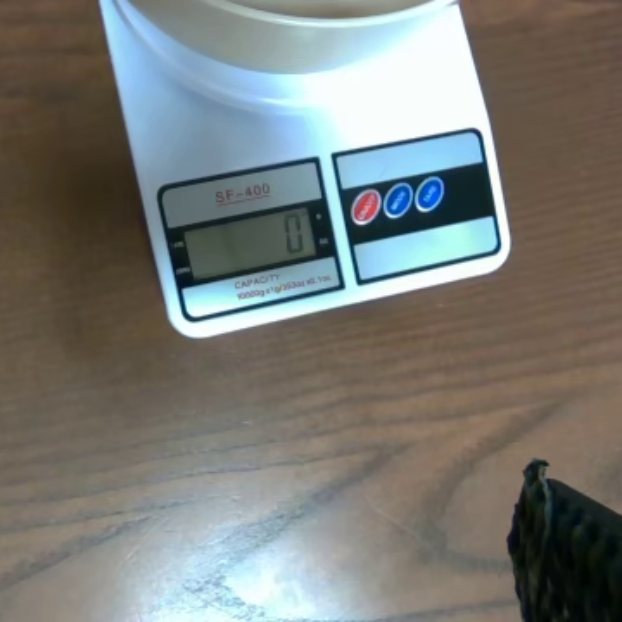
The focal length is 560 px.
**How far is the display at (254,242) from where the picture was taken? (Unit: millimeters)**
226 millimeters

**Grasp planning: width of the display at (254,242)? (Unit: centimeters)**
1.9 centimeters

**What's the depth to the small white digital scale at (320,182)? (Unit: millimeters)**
230 millimeters

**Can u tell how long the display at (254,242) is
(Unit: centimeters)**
5.1 centimeters

